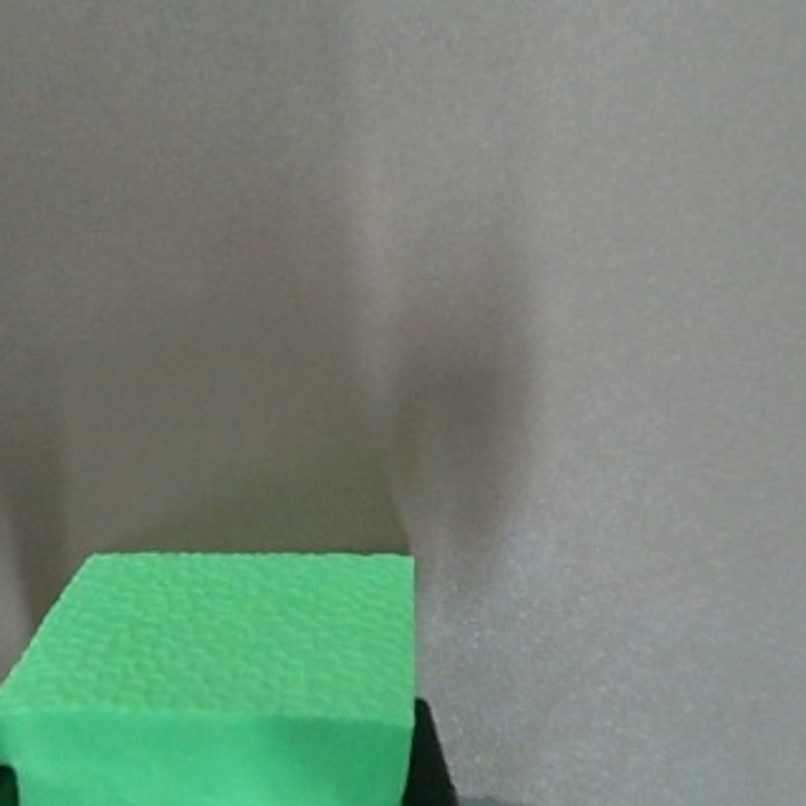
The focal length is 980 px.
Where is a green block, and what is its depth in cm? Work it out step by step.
Position in the image: (203, 718)
Edge pixels: (21, 780), (403, 780)
Size in pixels = 403 - 21 = 382 px
True size ≈ 5.0 cm
Distance = focal length · true size / size in pixels = 980 · 5.0 / 382 = 12.8 cm
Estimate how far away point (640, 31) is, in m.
0.16
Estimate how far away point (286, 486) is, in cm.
17.8
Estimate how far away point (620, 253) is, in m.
0.17
